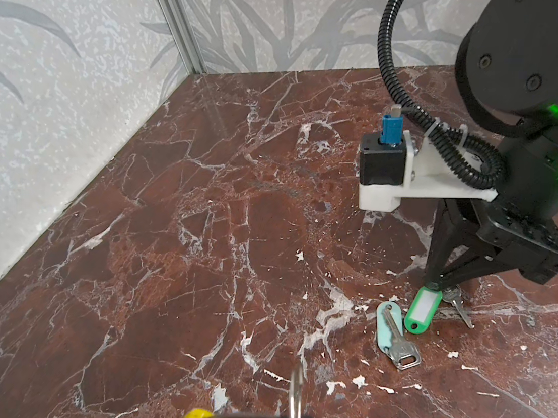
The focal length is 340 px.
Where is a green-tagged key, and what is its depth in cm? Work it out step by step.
Pixel: (427, 299)
Edge pixels: (412, 332), (431, 290)
Size in pixels = √((431 − 412)² + (332 − 290)²) = 46 px
True size ≈ 4.0 cm
Distance = focal length × true size / size in pixels = 340 × 4.0 / 46 = 29.6 cm
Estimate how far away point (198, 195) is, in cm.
48.3
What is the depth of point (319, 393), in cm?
28.8
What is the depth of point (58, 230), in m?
0.49
